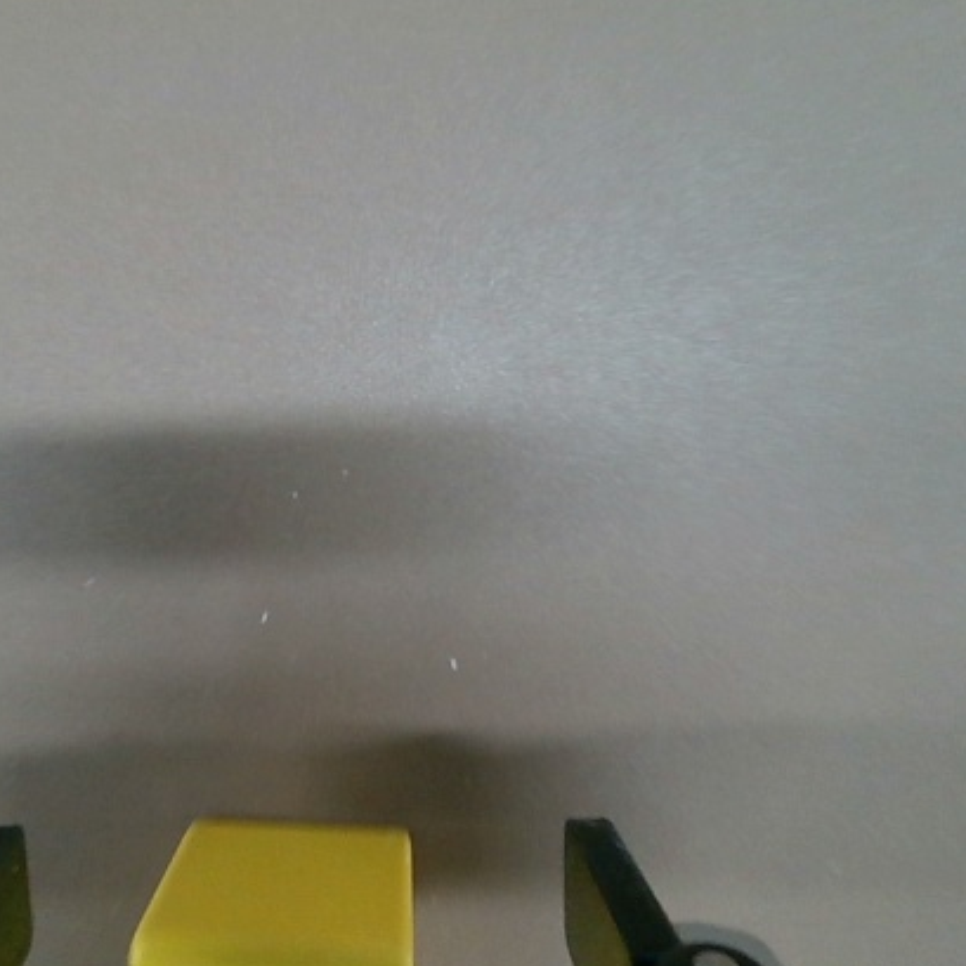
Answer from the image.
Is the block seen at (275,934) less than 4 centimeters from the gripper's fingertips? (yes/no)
Yes
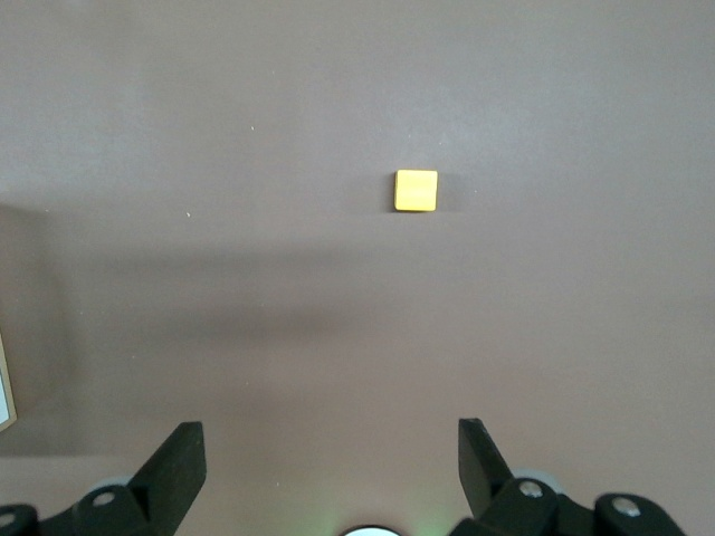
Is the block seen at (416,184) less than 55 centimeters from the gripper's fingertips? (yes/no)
Yes
